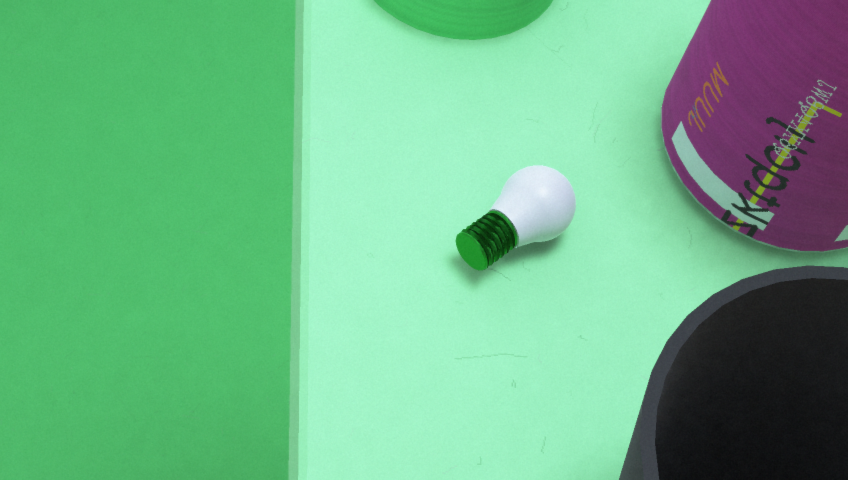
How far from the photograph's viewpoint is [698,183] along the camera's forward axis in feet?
1.471

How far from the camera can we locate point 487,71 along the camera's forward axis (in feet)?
1.538

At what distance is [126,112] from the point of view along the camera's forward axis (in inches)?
56.70

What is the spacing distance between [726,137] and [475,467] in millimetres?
109

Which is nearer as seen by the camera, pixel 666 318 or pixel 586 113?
pixel 666 318

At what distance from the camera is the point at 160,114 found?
4.741 ft

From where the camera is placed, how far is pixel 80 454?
1.275 m

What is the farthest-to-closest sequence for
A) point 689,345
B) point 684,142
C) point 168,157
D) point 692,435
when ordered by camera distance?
point 168,157, point 684,142, point 692,435, point 689,345

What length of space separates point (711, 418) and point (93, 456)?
963 mm

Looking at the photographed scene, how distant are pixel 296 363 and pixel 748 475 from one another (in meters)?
0.117

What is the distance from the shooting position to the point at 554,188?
0.428 meters

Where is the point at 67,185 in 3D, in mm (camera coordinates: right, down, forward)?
(-303, -46, 1393)

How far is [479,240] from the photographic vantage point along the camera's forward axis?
0.422 meters

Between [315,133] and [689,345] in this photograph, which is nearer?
[689,345]

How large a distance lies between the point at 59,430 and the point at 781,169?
0.954 meters

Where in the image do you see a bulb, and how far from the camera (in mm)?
(519,216), 426 mm

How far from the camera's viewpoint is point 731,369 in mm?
362

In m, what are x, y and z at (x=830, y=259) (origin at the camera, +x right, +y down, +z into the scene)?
(0.113, 0.005, 0.456)
